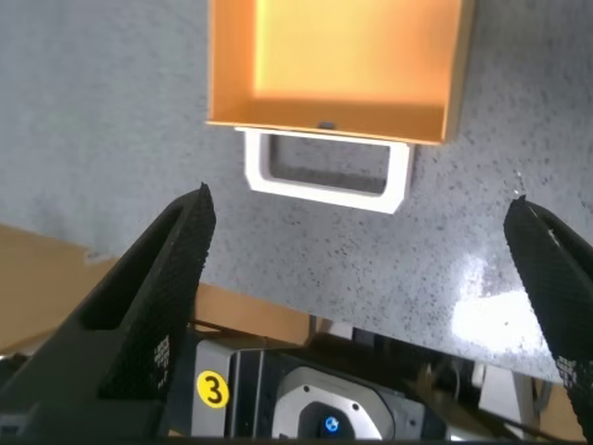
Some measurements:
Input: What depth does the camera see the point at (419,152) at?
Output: 322 mm
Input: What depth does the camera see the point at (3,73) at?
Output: 579 mm
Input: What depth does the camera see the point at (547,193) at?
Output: 280 mm
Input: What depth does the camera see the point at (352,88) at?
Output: 341 mm
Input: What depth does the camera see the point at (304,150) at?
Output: 373 mm
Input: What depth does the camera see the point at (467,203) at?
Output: 310 mm
